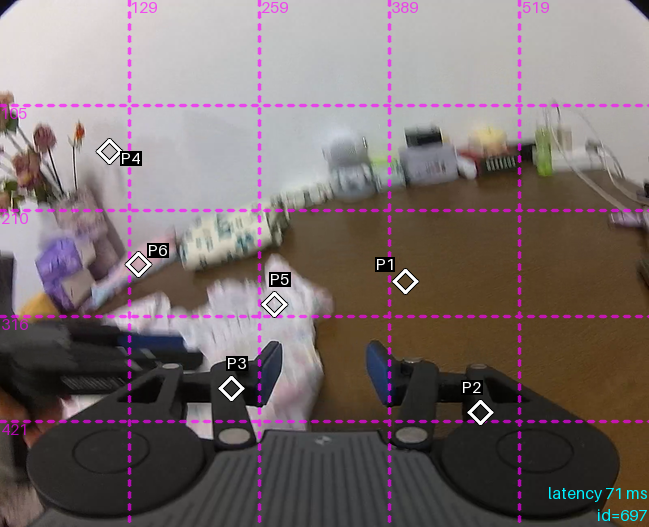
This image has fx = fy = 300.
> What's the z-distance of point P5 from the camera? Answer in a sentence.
In camera coordinates, point P5 has a depth of 28.8cm.
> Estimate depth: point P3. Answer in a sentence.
The depth of point P3 is 7.6cm.
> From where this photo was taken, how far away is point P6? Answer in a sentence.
The distance between the lens and point P6 is 55.1cm.
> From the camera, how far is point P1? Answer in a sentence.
The distance from the camera to point P1 is 29.6cm.
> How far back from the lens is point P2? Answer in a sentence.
From the lens, point P2 is about 6.1cm away.
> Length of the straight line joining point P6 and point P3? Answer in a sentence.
The 3D distance between point P6 and point P3 comes to 60.1cm.
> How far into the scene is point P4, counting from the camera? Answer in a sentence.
The range from the camera to point P4 is 58.2cm.
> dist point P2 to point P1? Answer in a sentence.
The vector from point P2 to point P1 has a length of 24.0cm.
